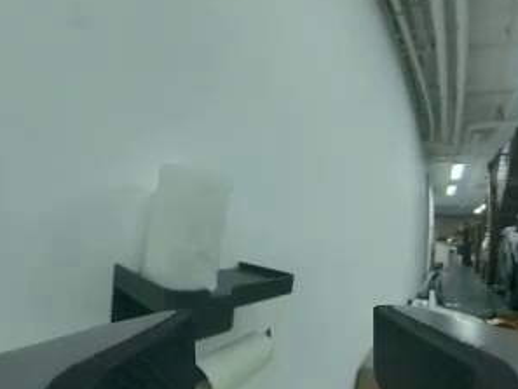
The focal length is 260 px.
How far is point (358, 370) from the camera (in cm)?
87.5
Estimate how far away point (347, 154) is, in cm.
73.3
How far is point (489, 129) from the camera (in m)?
3.099
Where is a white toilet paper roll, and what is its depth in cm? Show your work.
Position in the image: (192, 199)
Opposite edges: (148, 223), (222, 234)
Apparent size = sqrt((222 - 148)**2 + (234 - 223)**2) = 75 px
Actual size ~ 6.2 cm
Distance from the camera = focal length * actual size / apparent size = 260 * 6.2 / 75 = 21.5 cm
